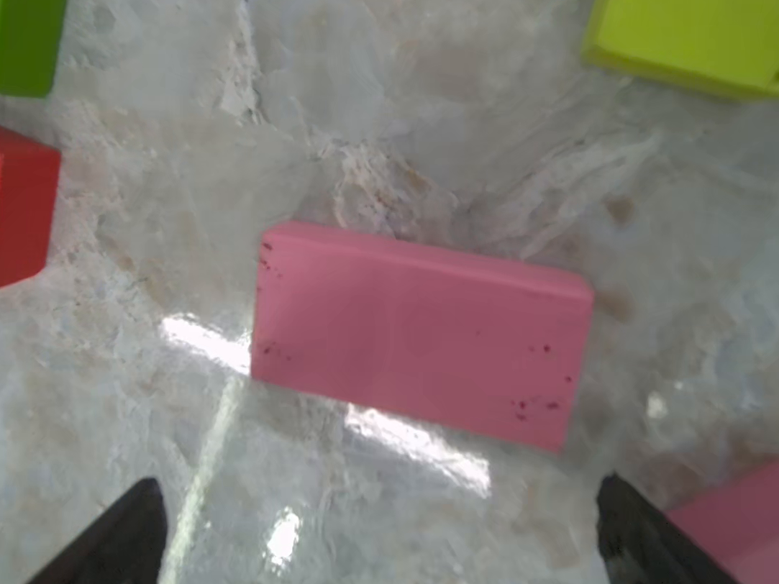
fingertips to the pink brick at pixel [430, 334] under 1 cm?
No
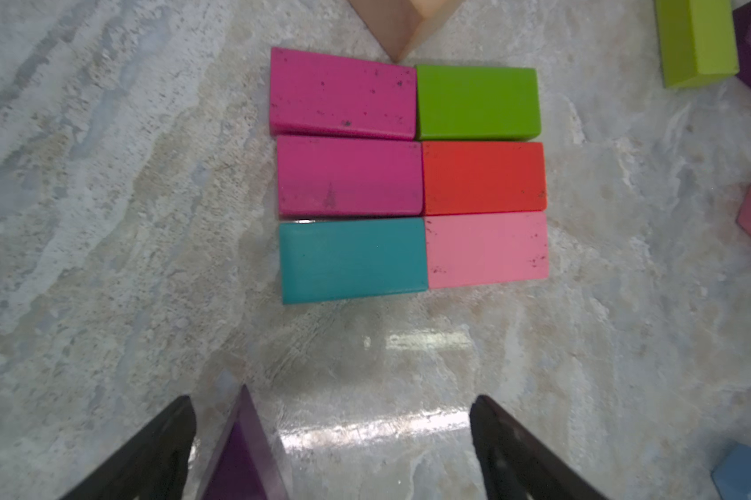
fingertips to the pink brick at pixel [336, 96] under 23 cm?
Yes
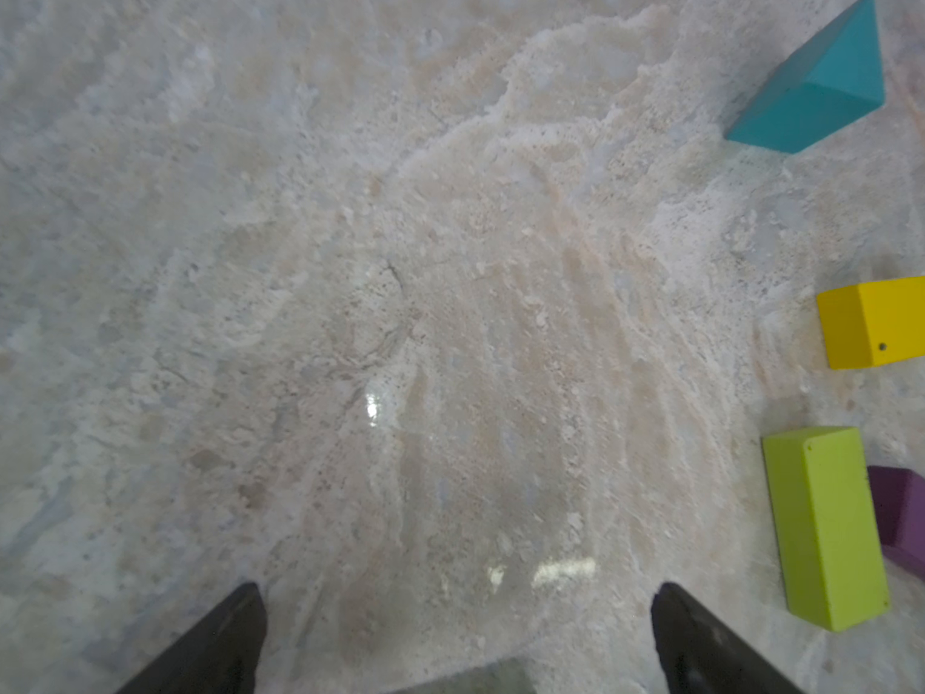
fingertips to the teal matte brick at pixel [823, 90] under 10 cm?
No
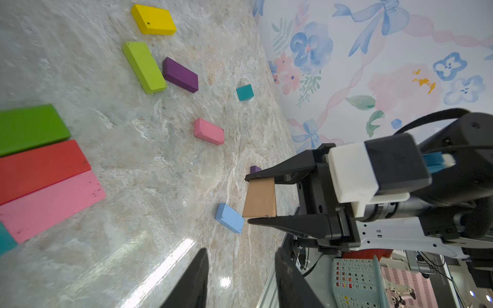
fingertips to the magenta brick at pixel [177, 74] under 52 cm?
Yes
